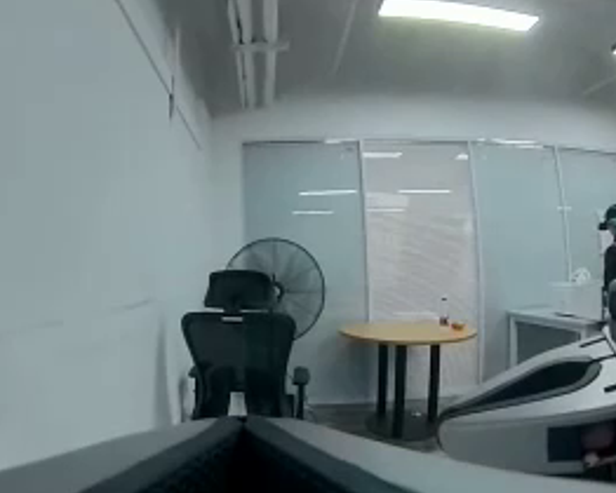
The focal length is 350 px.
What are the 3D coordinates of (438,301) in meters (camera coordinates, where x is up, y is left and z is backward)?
(-0.486, -1.169, -3.142)

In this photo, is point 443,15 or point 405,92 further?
point 405,92

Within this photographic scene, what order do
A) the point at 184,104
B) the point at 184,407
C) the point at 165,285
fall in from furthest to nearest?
the point at 184,104 → the point at 184,407 → the point at 165,285

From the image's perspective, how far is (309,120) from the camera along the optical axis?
10.358 ft

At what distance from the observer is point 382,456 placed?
80 millimetres

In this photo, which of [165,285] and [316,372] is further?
[316,372]

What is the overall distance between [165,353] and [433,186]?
2.706 m

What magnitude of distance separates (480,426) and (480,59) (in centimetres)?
423.1

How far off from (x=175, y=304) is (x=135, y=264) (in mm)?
571

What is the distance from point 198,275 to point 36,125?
1.794 meters

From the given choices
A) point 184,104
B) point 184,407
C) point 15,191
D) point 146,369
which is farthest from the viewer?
point 184,104

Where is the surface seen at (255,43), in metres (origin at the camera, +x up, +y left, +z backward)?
(1.376, 0.316, -2.181)

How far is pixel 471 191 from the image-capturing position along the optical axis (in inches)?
129.05

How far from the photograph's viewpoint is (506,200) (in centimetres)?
330.9

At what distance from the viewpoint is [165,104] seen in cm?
166.2

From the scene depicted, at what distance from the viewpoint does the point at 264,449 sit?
90 mm

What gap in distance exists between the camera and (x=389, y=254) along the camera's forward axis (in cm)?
312.9

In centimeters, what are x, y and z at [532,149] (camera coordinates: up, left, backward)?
(97.7, -232.0, -339.8)

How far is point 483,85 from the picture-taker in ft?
11.115

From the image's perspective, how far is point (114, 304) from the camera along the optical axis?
3.320 ft

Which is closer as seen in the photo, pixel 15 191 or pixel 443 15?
pixel 15 191

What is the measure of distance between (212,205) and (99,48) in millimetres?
2060

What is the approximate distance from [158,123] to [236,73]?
6.189ft
